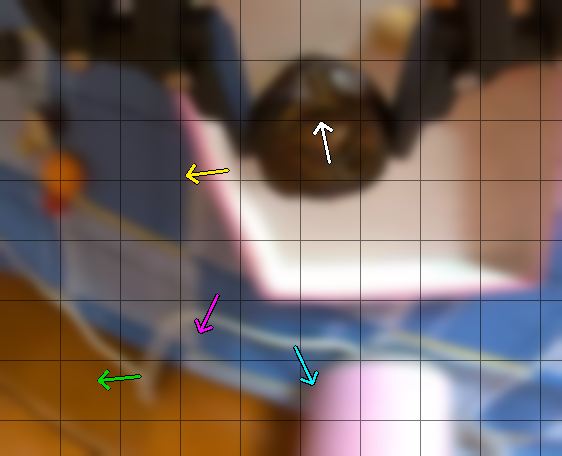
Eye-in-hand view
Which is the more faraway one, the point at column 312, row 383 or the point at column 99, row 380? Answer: the point at column 99, row 380
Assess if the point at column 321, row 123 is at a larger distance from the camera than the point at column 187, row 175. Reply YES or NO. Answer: NO
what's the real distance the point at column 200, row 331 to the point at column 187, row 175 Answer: 0.180 metres
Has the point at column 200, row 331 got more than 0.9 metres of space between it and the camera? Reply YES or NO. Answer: NO
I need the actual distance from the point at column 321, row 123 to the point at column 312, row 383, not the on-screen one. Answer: 0.297 metres
